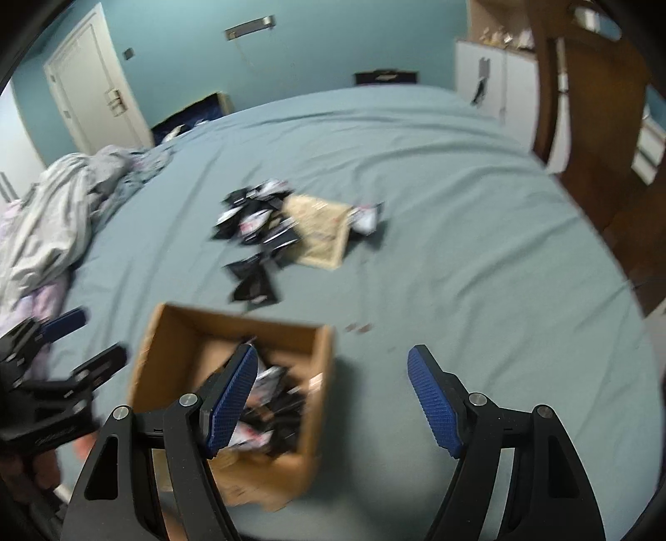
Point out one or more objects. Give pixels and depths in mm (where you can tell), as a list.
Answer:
- brown cardboard box (325, 374): 179 mm
- beige sachet (320, 232): 304 mm
- white door (96, 91)

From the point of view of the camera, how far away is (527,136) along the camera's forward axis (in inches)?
32.46

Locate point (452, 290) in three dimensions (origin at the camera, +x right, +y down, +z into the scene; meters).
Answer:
(0.134, 0.009, 0.267)

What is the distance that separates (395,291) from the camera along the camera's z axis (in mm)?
278

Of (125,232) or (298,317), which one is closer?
(298,317)

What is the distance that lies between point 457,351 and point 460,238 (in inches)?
6.00

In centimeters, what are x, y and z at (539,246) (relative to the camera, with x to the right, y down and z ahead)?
(29.4, -5.0, 27.5)

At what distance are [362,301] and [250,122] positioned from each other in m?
0.700

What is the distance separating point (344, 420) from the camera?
0.213 metres

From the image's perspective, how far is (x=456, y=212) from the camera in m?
0.330

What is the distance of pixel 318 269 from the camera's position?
1.017ft

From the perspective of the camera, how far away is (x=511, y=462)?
0.503 feet

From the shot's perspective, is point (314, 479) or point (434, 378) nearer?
point (434, 378)

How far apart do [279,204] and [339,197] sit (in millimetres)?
92

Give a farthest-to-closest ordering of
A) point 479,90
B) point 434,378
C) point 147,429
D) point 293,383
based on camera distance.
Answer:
point 479,90 → point 293,383 → point 434,378 → point 147,429

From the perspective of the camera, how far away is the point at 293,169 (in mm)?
445

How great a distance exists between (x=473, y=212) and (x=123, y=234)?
709mm

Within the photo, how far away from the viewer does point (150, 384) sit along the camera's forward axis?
0.630ft
